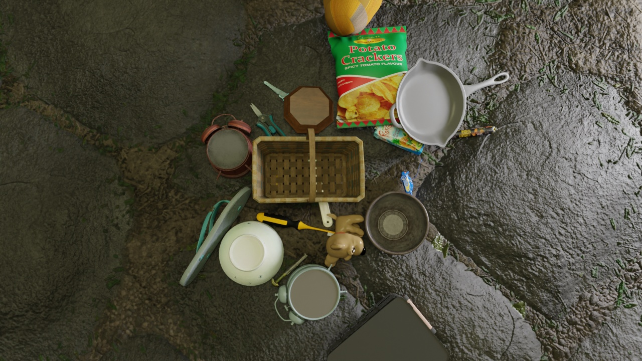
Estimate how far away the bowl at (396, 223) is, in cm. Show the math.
Edges: (364, 223), (429, 223)
Physical size ≈ 15.0 cm
Size in pixels = 429 - 364 = 65 px
Focal length ≈ 460 px
Distance = focal length × physical size / size in pixels = 460 × 15.0 / 65 = 106.2 cm
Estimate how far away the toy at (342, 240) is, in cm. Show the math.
Edges: (331, 213), (331, 267)
Physical size ≈ 12.3 cm
Size in pixels = 267 - 213 = 54 px
Distance = focal length × physical size / size in pixels = 460 × 12.3 / 54 = 104.8 cm
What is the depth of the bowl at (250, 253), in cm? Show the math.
Edges: (218, 254), (283, 254)
Physical size ≈ 15.1 cm
Size in pixels = 283 - 218 = 65 px
Distance = focal length × physical size / size in pixels = 460 × 15.1 / 65 = 106.9 cm
